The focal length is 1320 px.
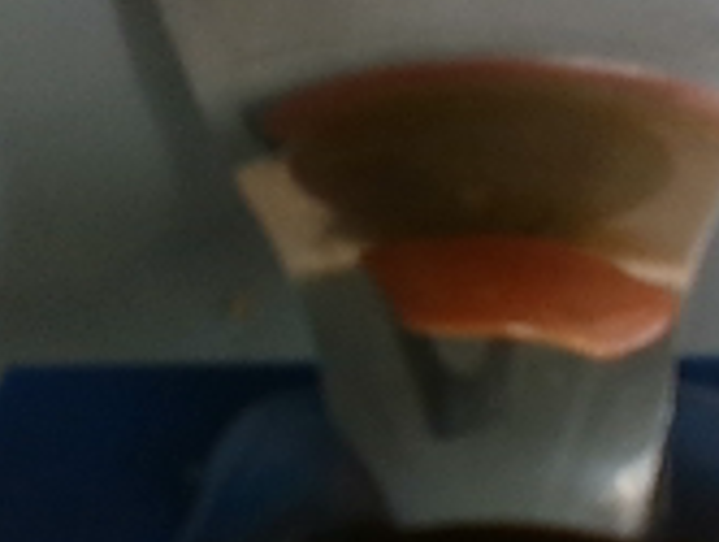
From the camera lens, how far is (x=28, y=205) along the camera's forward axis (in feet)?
0.32

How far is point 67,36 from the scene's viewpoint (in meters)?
0.10

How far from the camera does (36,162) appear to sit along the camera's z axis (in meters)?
0.10

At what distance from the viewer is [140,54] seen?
97 millimetres

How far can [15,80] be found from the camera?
0.315ft
